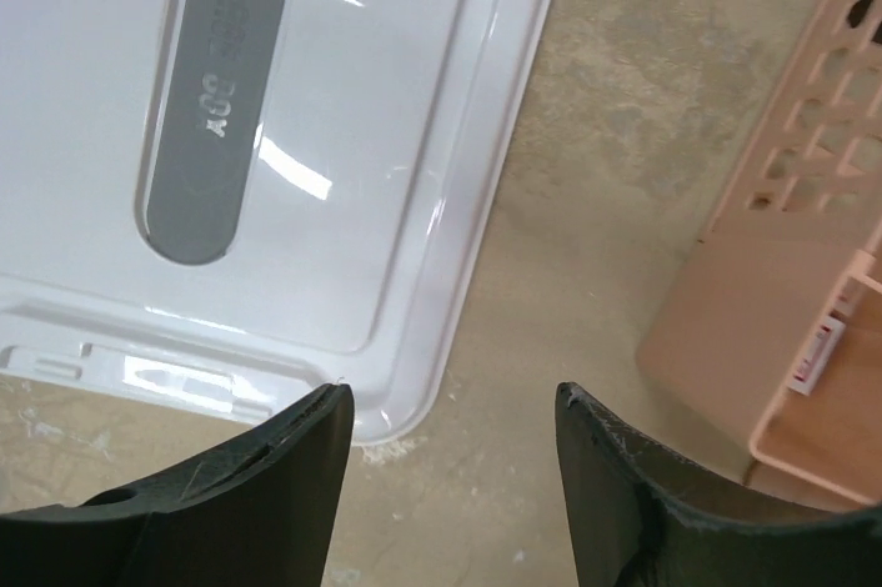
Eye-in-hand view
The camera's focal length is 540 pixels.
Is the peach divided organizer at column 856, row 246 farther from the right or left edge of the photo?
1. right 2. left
2.

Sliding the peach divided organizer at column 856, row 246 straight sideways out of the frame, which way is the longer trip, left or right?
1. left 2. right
1.

